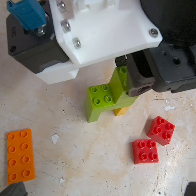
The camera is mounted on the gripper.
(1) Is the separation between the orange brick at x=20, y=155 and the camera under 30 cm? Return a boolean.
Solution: true
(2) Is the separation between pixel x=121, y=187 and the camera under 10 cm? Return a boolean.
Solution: false
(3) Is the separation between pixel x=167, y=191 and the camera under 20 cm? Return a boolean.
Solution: false
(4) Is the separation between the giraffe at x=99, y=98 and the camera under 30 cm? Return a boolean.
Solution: true
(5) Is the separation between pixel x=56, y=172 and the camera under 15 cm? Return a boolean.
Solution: false
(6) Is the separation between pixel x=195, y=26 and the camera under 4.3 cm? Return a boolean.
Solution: false
